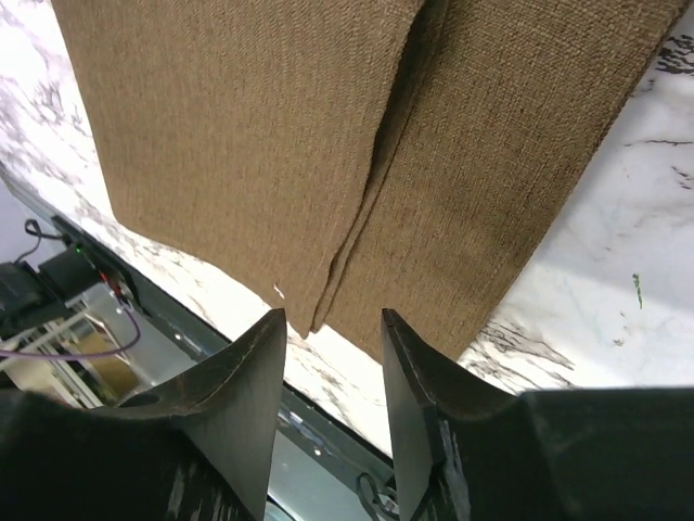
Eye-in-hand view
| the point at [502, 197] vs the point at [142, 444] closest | the point at [142, 444] |
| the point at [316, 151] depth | 19.0cm |
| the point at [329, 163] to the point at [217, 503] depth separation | 11.5cm |
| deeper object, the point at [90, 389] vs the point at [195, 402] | the point at [90, 389] |
